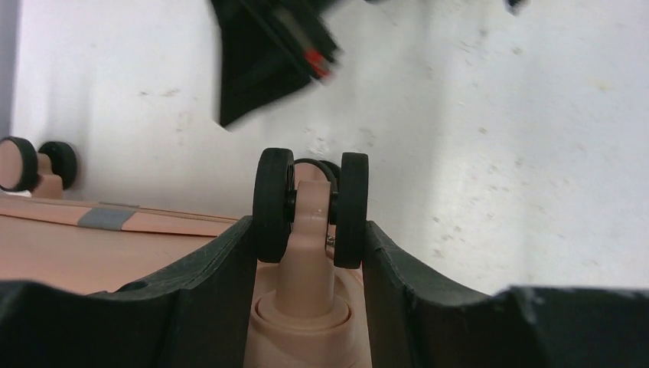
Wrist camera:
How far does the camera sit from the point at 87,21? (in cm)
Approximately 35.1 cm.

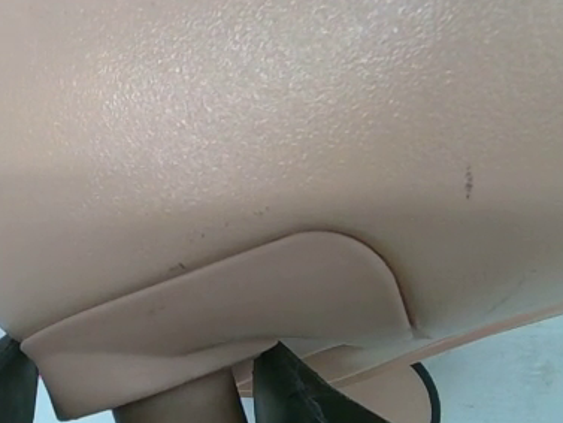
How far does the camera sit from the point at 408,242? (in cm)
Approximately 12.7 cm.

